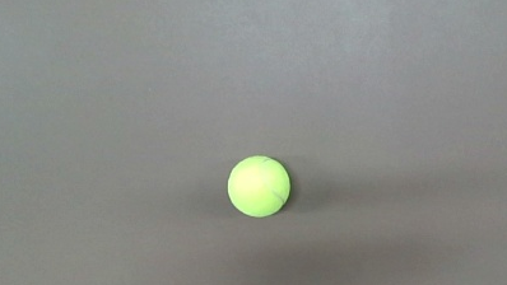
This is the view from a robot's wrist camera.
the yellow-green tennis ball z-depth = 50 cm
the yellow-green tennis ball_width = 6 cm
